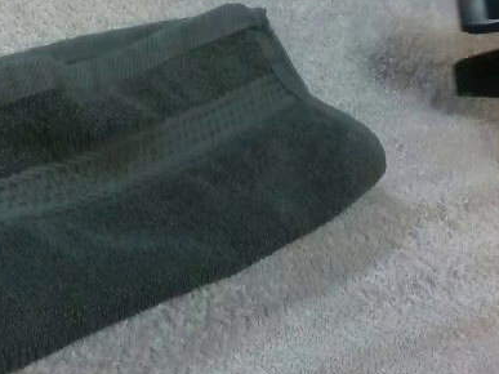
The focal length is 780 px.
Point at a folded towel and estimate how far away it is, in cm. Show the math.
Position in the image: (71, 179)
Edge pixels: (23, 53), (133, 315)
Size in pixels = √((133 − 23)² + (315 − 53)²) = 284 px
Real size ≈ 14.4 cm
Depth = focal length × real size / size in pixels = 780 × 14.4 / 284 = 39.5 cm
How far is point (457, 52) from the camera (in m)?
0.543
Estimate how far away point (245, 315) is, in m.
0.387
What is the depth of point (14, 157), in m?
0.367
